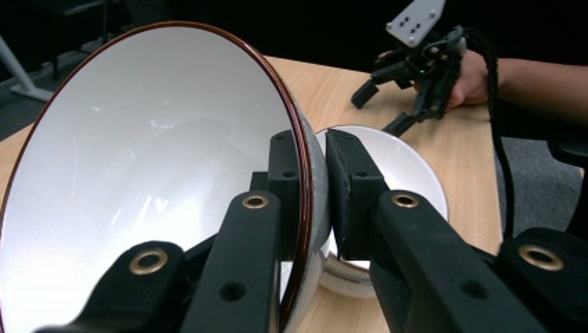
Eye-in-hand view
| the tilted bowl at [139, 181] z-depth | 18.0 centimeters |
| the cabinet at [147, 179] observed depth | not in view |
